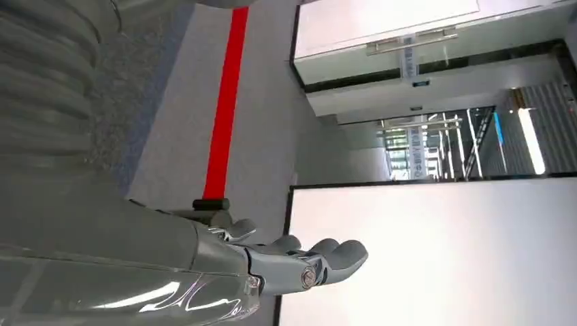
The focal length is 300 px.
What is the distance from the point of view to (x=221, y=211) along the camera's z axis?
1.629 feet

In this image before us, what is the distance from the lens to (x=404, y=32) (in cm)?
287.4

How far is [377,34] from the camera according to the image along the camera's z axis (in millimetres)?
3007

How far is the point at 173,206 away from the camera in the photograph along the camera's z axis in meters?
1.657

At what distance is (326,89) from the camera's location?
3.972 metres
